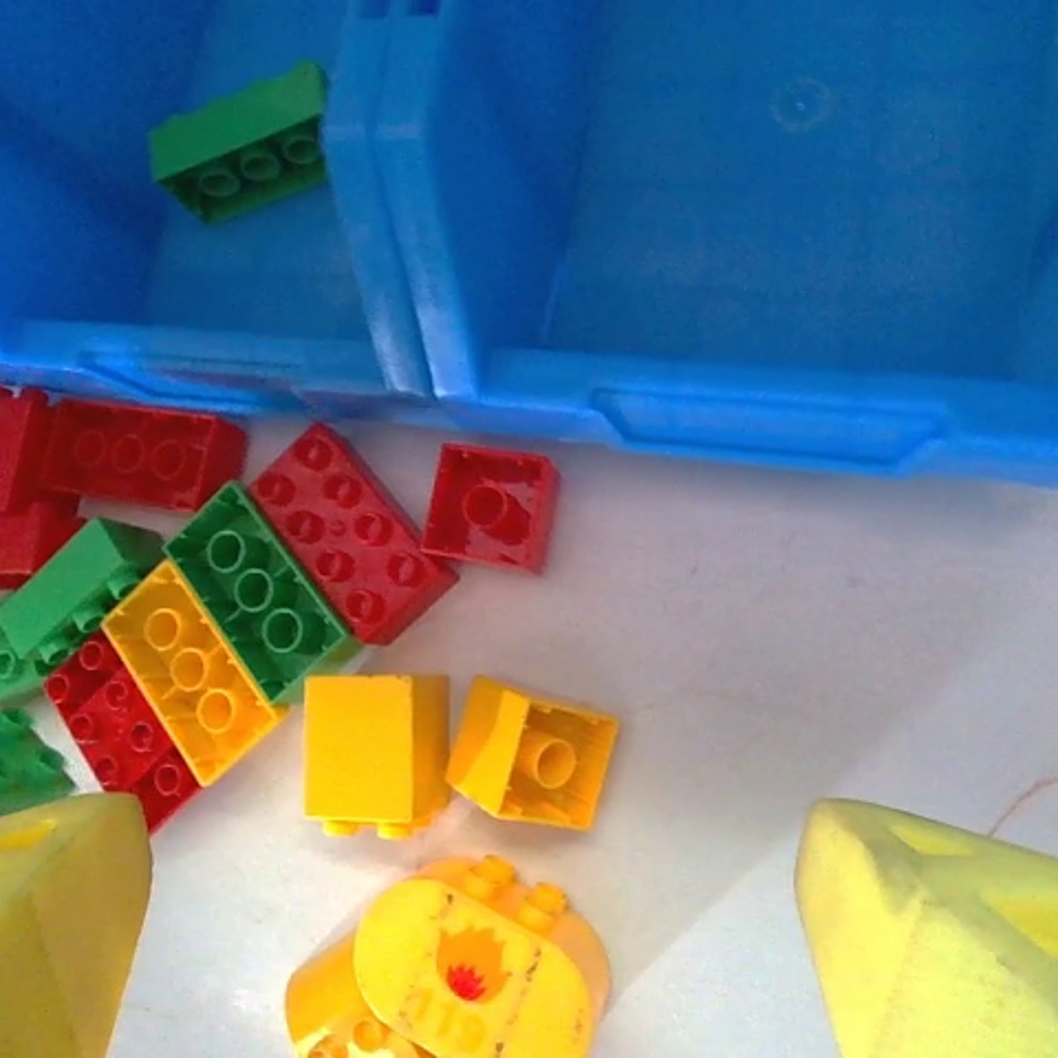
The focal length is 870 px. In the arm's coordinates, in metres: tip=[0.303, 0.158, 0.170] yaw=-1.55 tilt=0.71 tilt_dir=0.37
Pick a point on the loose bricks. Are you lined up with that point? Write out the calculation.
Loose bricks: at (236, 607)
Spot straight below the gripper: (632, 755)
Error right in the picture ≈ -0.117 m
Error up in the picture ≈ 0.042 m
Picture right, in the arm's axes = (cos(yaw), sin(yaw)) = (cos(-1.55), sin(-1.55)) = (0.021, -1.000)
Picture up, in the arm's axes = (-sin(yaw), cos(yaw)) = (1.000, 0.021)
Move = error right * picture right + error up * picture up = -0.117 * (0.021, -1.000) + 0.042 * (1.000, 0.021) = (0.040, 0.118) m
Target = tip + move = (0.303, 0.158) + (0.040, 0.118) = (0.343, 0.276) m
Distance to move = sqrt(0.040^2 + 0.118^2) = 0.125 m
Lined up (within 0.02 m)? 0.125 >= 0.02, so no
